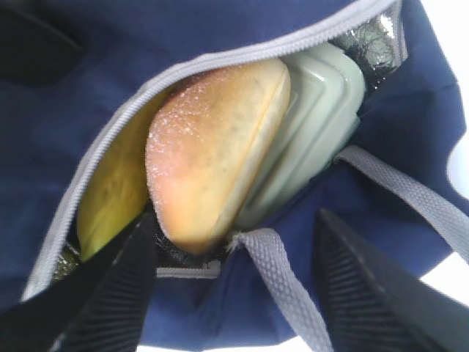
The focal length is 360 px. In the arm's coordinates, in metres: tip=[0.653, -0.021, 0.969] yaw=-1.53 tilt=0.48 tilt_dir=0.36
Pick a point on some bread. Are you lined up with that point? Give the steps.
Bread: at (212, 132)
Going straight down, the gripper lands at: (254, 209)
Gap right in the picture ≈ -0.017 m
Gap up in the picture ≈ 0.043 m
Picture right, in the arm's axes = (cos(yaw), sin(yaw)) = (cos(-1.53), sin(-1.53)) = (0.041, -0.999)
Picture up, in the arm's axes = (-sin(yaw), cos(yaw)) = (0.999, 0.041)
Move = gap right * picture right + gap up * picture up = -0.017 * (0.041, -0.999) + 0.043 * (0.999, 0.041) = (0.042, 0.019) m
Target = tip + move = (0.653, -0.021) + (0.042, 0.019) = (0.695, -0.002) m
Distance to move = sqrt(0.042^2 + 0.019^2) = 0.046 m
Lined up (within 0.02 m)? 0.046 >= 0.02, so no
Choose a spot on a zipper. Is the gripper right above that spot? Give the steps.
Zipper: at (283, 44)
Going straight down, the gripper lands at: (254, 209)
Gap right in the picture ≈ 0.018 m
Gap up in the picture ≈ 0.069 m
Picture right, in the arm's axes = (cos(yaw), sin(yaw)) = (cos(-1.53), sin(-1.53)) = (0.041, -0.999)
Picture up, in the arm's axes = (-sin(yaw), cos(yaw)) = (0.999, 0.041)
Move = gap right * picture right + gap up * picture up = 0.018 * (0.041, -0.999) + 0.069 * (0.999, 0.041) = (0.070, -0.015) m
Target = tip + move = (0.653, -0.021) + (0.070, -0.015) = (0.723, -0.036) m
Distance to move = sqrt(0.070^2 + (-0.015)^2) = 0.072 m
Lined up (within 0.02 m)? 0.072 >= 0.02, so no
